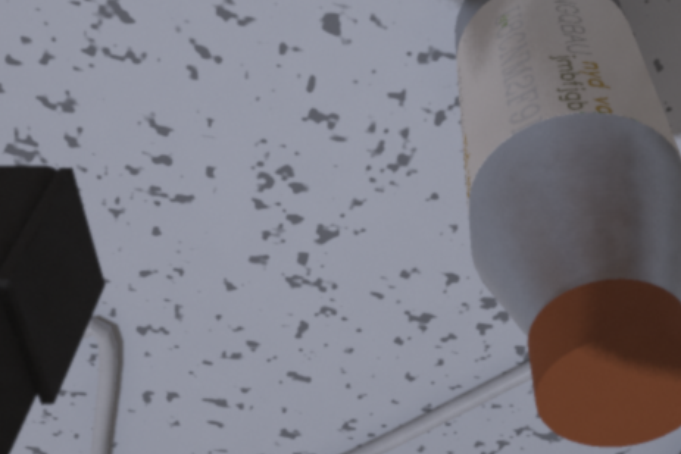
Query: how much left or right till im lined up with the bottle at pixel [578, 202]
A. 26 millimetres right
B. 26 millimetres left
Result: A
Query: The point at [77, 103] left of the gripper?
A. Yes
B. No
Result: A
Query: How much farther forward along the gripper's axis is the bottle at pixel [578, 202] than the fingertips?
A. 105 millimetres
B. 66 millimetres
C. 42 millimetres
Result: C
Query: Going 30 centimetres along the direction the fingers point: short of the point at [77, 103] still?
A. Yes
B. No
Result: B
